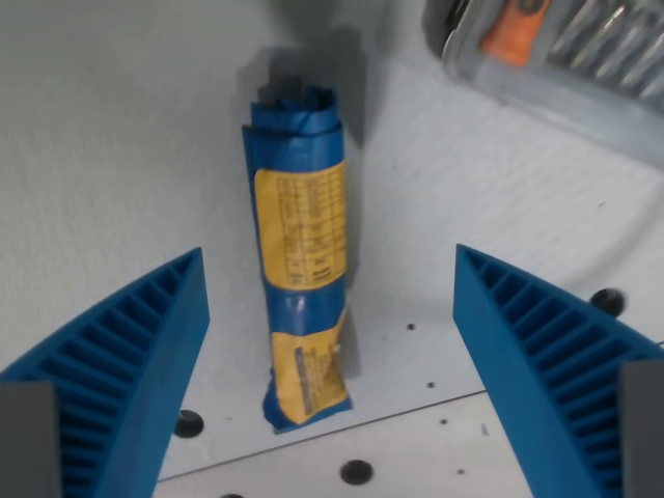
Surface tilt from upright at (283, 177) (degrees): 57
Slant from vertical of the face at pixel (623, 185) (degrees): 90
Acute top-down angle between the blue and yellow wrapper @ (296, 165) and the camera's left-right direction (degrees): 88
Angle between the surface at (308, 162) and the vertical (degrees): 89
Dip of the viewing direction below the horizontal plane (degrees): 64
